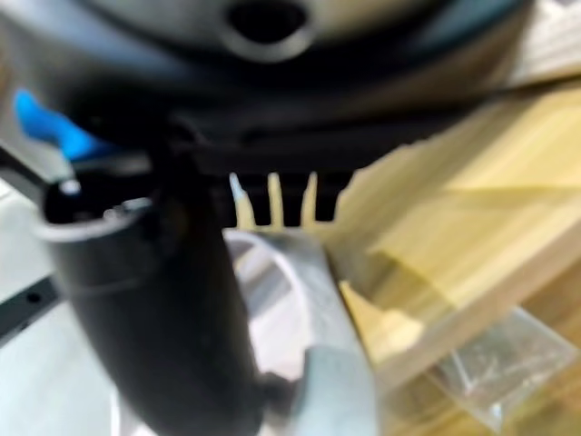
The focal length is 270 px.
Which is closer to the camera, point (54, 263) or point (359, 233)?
point (54, 263)

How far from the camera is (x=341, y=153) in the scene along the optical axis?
0.208 feet

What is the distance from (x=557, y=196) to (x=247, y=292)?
0.155m

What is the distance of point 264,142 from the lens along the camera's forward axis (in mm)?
55

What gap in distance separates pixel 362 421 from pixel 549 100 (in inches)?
5.72

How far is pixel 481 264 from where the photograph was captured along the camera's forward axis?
93 mm

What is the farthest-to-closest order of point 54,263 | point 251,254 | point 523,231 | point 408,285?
point 251,254 → point 408,285 → point 523,231 → point 54,263

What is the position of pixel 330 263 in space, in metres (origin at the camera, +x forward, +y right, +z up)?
(0.169, 0.026, -0.023)

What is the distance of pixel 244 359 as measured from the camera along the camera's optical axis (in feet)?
0.252

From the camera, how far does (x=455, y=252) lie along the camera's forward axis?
10.5 cm

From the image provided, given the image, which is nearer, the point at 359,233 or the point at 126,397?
the point at 126,397

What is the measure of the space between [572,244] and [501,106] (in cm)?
9.1

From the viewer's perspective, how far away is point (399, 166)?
184mm

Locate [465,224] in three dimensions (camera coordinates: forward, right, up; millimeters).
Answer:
(109, 71, 1)

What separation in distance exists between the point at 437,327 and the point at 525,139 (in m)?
0.087

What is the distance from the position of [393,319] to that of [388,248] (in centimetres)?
4.1

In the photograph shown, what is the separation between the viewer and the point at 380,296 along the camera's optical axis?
0.120 metres

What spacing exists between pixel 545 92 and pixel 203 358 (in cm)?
17.0

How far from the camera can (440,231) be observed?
11.7 centimetres

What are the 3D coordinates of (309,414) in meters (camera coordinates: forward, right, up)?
(0.080, 0.006, -0.055)

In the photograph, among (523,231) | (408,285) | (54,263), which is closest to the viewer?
(54,263)

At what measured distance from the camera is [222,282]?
0.213 ft

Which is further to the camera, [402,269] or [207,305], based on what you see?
[402,269]
